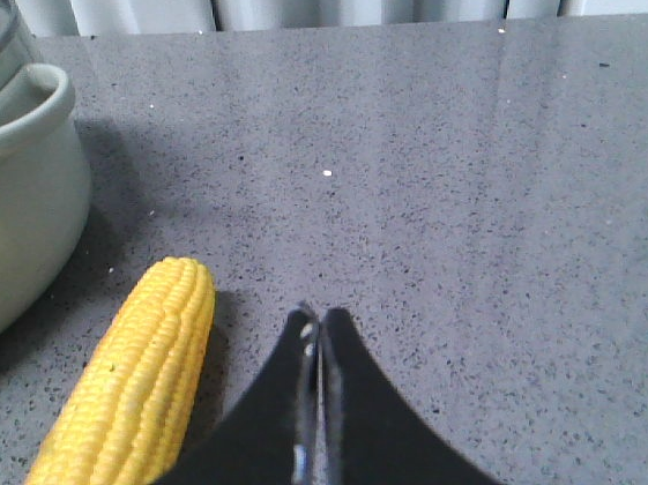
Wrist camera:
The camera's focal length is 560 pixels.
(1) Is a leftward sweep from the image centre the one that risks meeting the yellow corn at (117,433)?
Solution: yes
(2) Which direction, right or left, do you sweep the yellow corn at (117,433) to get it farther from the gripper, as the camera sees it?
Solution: left
